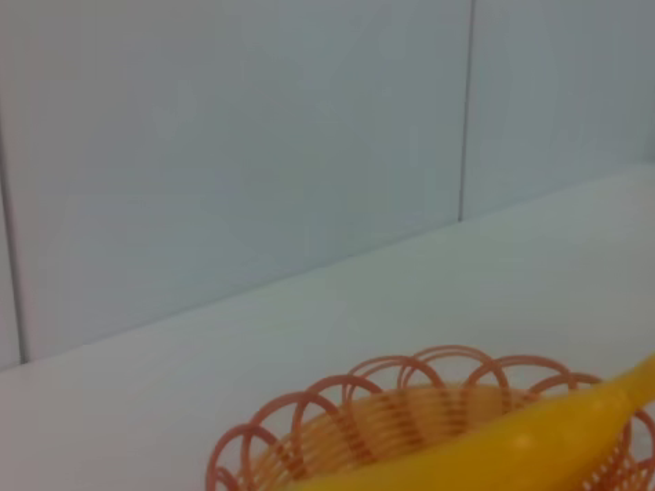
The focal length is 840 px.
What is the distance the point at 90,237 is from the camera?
46.1 cm

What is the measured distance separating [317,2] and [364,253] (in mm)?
194

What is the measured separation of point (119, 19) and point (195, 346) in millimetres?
184

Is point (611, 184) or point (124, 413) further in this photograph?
point (611, 184)

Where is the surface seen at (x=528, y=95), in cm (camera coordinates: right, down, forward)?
(17.1, -12.8, 72.4)

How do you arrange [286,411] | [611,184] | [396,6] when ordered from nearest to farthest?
1. [286,411]
2. [396,6]
3. [611,184]

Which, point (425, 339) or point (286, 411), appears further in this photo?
point (425, 339)

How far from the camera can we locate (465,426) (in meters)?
0.354

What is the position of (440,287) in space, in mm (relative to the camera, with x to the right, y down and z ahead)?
(76, 28, 572)

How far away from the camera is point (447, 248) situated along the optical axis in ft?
2.125

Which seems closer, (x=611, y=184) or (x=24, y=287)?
(x=24, y=287)

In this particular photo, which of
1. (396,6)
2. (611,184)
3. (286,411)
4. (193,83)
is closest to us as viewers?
(286,411)

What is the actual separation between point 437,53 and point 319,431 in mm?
373

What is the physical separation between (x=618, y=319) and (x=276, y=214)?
223 mm

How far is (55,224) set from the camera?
0.443 meters

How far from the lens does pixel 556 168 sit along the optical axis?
794 mm

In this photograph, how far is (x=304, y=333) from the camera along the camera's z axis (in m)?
0.499

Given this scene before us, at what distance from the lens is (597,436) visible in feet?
1.023

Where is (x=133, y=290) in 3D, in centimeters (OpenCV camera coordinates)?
(-11.4, 2.6, 49.1)

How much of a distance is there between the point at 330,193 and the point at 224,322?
5.07 inches

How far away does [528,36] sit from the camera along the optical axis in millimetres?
699

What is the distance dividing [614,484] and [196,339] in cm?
25.4

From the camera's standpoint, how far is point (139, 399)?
0.422 m
